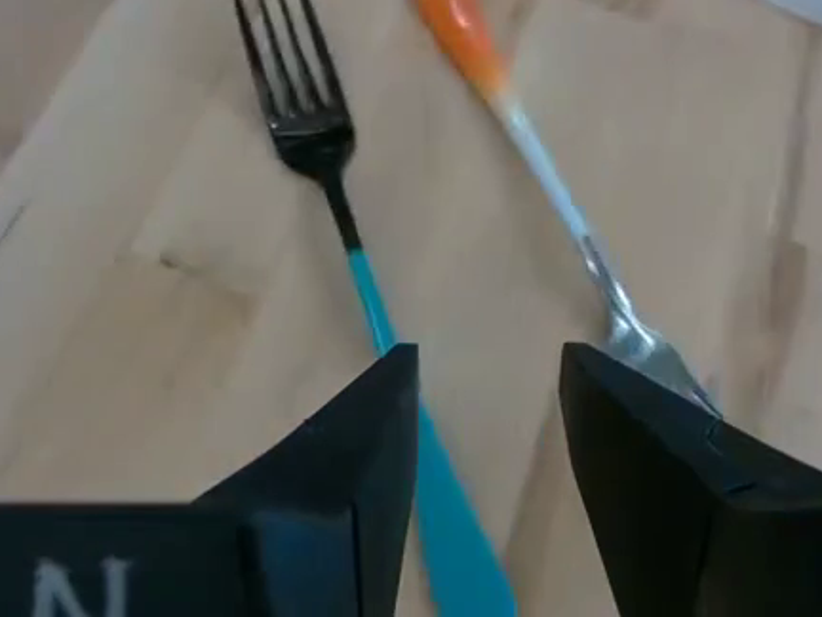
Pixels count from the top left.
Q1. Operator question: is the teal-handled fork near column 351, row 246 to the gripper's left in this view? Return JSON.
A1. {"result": true}

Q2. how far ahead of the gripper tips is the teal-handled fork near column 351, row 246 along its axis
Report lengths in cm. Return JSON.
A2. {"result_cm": 8}

